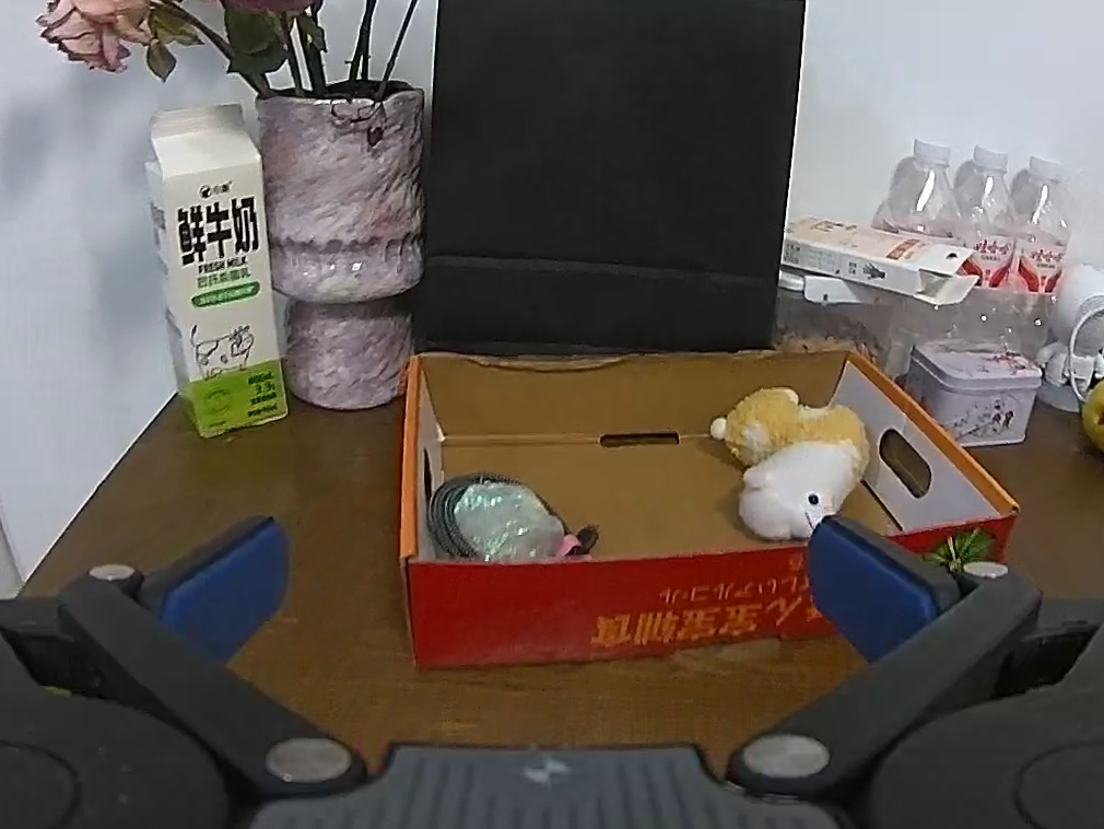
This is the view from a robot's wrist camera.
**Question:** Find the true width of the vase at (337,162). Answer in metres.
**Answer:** 0.111m.

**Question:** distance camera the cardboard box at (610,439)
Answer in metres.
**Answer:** 0.591m.

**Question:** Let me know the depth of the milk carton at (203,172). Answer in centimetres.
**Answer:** 50.7cm.

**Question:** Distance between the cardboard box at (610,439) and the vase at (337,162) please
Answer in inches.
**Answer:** 10.9in.

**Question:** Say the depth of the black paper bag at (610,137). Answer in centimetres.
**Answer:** 54.6cm.

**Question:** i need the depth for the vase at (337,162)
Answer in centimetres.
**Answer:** 53.6cm.

